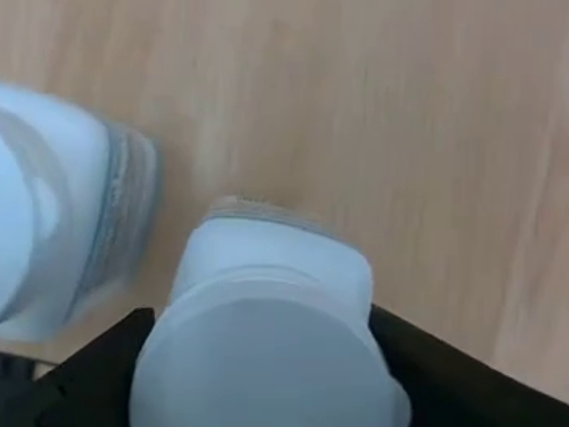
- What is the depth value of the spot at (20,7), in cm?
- around 14.7 cm
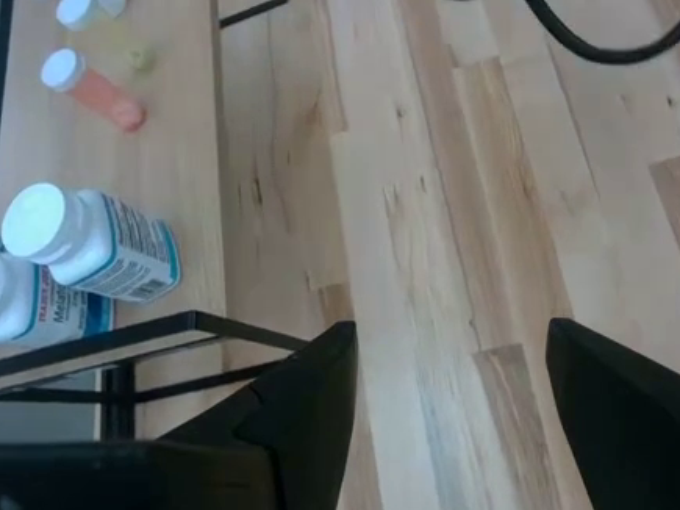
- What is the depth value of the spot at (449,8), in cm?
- around 49.2 cm
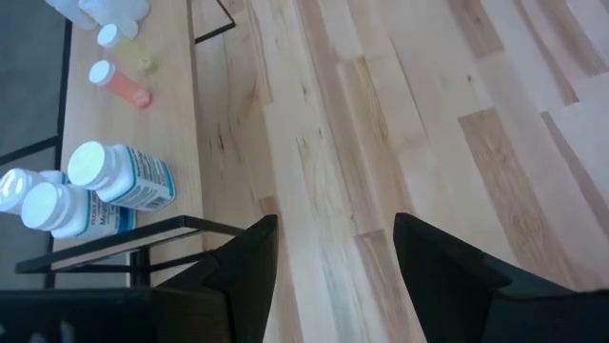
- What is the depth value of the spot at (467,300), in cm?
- around 6.4 cm
